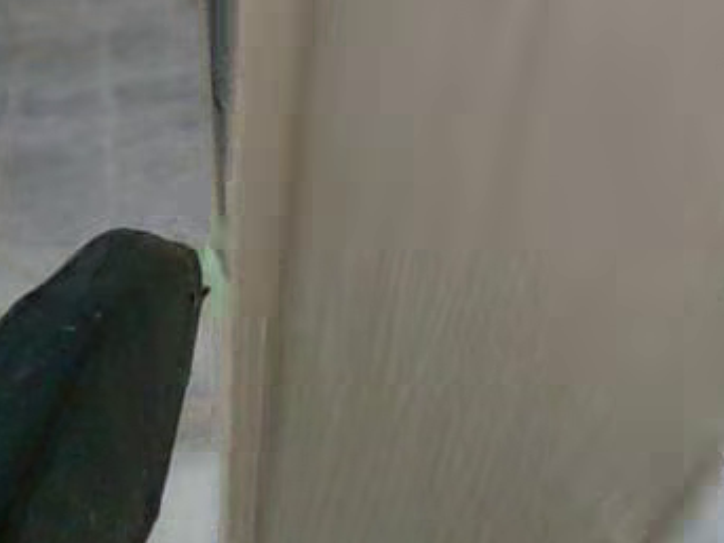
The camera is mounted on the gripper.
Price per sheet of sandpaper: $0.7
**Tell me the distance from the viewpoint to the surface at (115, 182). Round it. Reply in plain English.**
It's 1.10 meters away.

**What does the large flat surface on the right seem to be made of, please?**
It looks like it could be wood or a wood-like board, though the blur makes it hard to be certain.

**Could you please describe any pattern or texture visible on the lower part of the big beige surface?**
It has faint, slanted streaks running across it.

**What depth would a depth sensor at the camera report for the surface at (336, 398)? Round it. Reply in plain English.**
Estimated at 0.34 meters.

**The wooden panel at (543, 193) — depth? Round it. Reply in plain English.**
0.28 meters.

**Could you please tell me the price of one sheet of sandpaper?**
$0.7 per sheet

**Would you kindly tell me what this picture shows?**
It is a blurry close-up of a large beige-brown surface, with a dark, rounded-tipped object at the lower left and a greyish background behind it.

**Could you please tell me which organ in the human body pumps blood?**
The heart

